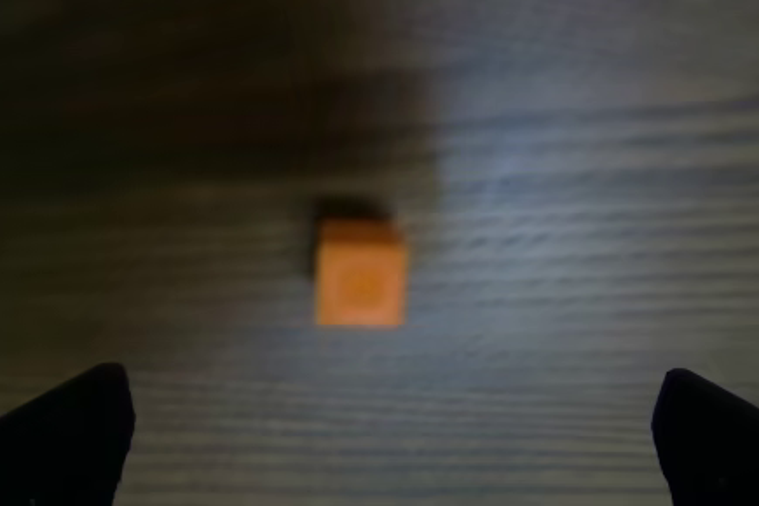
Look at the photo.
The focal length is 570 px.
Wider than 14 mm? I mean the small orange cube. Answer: Yes
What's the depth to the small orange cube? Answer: About 175 mm
